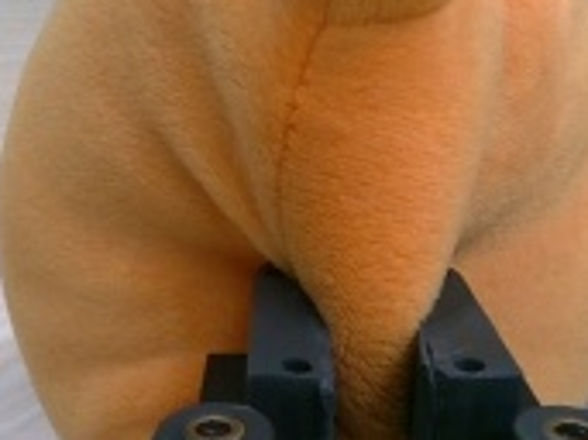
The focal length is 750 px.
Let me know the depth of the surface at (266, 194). It's about 8.4 cm away.
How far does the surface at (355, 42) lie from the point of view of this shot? About 7.7 cm from the camera.
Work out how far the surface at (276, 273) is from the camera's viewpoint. 9.6 cm from the camera.
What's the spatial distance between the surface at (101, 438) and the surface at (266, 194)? Roughly 5.2 cm in a straight line.
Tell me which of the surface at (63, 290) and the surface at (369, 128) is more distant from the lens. The surface at (63, 290) is the more distant one.
